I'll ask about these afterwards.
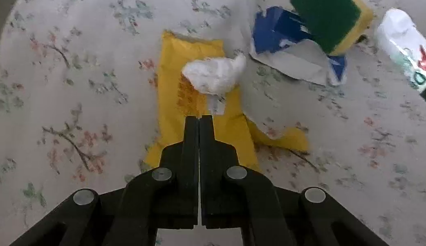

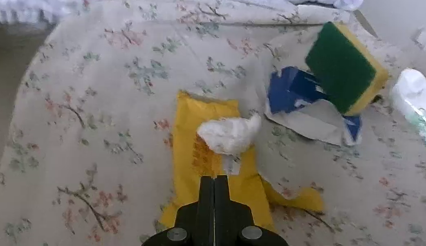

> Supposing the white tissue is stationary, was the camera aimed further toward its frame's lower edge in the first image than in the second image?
yes
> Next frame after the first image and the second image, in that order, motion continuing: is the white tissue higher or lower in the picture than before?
lower
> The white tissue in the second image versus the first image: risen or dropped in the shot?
dropped
